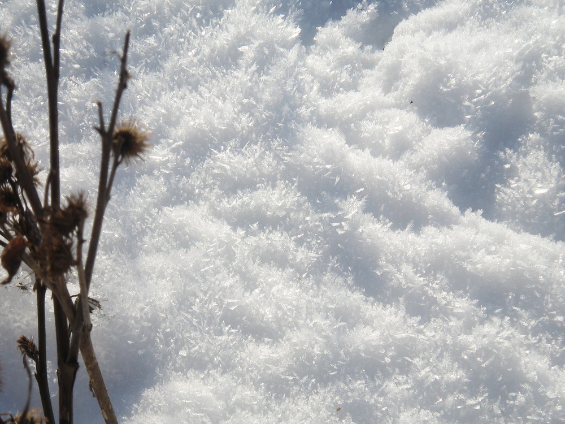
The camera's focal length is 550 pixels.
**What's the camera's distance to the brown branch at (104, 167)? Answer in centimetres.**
It's about 22.5 centimetres away.

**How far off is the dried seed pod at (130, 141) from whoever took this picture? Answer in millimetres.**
About 249 millimetres.

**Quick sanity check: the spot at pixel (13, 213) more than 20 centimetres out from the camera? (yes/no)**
yes

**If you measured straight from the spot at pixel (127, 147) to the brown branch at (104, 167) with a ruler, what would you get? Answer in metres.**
About 0.027 metres apart.

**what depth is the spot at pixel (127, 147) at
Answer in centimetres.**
It's about 25.0 centimetres away.

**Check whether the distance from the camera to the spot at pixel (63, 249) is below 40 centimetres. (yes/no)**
yes

